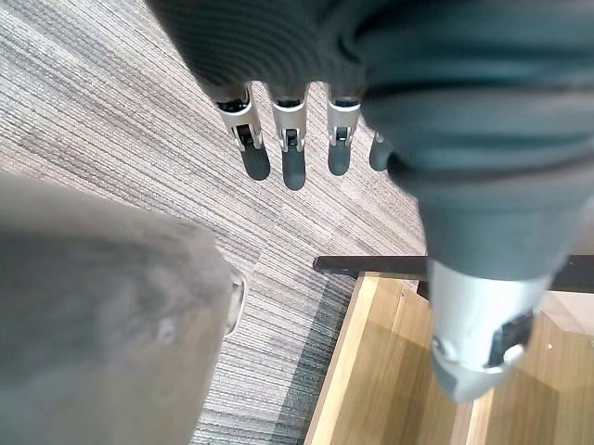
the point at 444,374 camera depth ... 0.072m
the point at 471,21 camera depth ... 0.039m
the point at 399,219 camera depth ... 0.616m
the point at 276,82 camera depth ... 0.079m
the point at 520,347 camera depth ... 0.062m
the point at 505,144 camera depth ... 0.045m
